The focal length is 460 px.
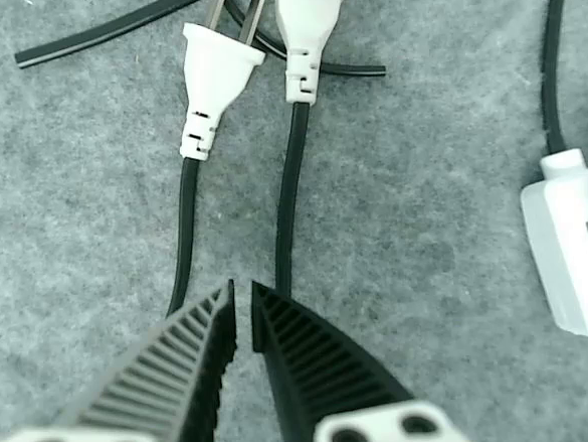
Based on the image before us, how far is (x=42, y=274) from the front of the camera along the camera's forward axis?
12.5 cm

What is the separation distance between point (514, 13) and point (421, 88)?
0.097 feet

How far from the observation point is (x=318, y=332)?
0.094 meters

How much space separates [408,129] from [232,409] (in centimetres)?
9.4

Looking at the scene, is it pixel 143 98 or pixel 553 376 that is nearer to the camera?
pixel 143 98

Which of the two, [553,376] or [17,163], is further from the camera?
[553,376]

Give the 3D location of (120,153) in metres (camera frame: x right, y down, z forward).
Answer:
(-0.048, -0.018, 0.123)

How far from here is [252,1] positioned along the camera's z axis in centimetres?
11.6

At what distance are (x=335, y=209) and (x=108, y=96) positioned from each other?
7.0 cm

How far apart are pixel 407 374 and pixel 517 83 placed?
87 mm

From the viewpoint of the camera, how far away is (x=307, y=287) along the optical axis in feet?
0.435

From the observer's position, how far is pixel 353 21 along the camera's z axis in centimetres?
11.7

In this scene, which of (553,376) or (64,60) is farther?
(553,376)

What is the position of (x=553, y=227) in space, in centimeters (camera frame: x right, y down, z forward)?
(6.9, 0.2, 12.6)

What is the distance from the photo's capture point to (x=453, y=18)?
11.8cm

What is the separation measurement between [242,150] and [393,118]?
0.137ft

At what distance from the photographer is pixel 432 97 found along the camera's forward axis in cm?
12.3

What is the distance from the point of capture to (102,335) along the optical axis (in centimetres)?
12.9

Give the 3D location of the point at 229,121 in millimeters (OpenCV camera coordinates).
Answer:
(-18, -27, 123)

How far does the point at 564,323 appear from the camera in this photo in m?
0.137

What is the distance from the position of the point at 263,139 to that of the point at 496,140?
0.207ft
